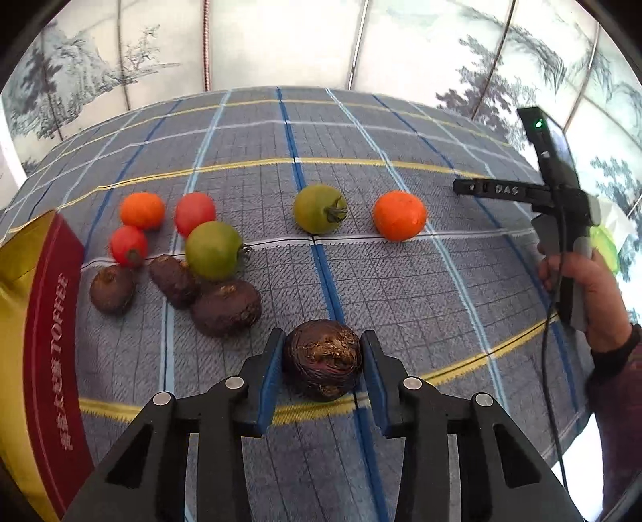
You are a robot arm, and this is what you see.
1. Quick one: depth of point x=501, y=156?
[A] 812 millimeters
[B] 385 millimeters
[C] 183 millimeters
B
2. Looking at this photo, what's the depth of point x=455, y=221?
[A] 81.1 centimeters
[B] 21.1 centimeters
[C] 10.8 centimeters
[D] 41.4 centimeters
B
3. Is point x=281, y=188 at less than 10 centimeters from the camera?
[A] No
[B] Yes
A
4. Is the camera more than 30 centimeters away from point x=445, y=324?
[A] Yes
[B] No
B
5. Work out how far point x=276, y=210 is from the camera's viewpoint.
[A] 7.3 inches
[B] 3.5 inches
A
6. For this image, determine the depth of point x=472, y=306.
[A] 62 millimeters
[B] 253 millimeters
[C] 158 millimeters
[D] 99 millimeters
C
